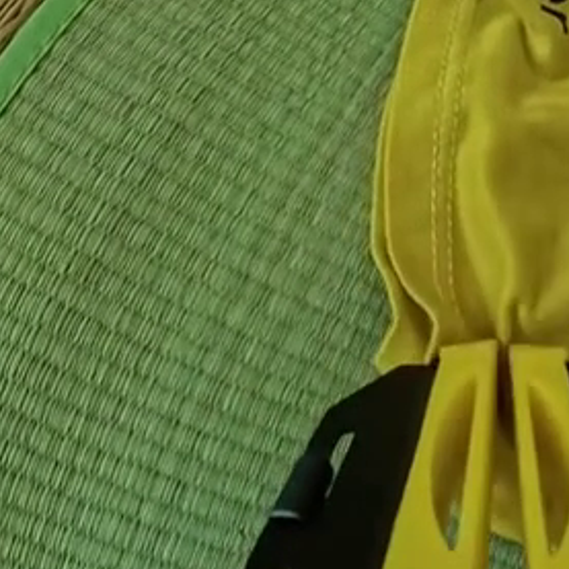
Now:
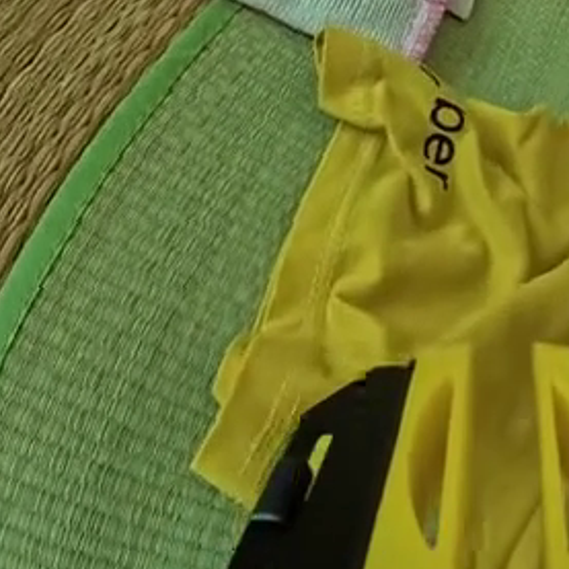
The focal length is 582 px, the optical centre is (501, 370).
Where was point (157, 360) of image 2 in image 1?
[150, 181]
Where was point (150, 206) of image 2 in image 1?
[168, 4]
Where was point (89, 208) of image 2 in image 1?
[92, 3]
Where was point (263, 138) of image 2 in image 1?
out of view
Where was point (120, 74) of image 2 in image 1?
out of view
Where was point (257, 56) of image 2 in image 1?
out of view
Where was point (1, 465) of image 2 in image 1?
out of view
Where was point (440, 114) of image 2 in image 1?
out of view
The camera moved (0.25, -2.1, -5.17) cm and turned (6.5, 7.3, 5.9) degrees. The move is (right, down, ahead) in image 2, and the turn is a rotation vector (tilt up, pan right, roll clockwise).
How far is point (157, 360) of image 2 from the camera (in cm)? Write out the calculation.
In image 1: (150, 181)
Lens distortion: too large to triangulate
Estimated depth ≈ 17.3 cm
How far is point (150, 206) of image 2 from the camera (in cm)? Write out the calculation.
In image 1: (168, 4)
Lens distortion: too large to triangulate
Estimated depth ≈ 17.9 cm
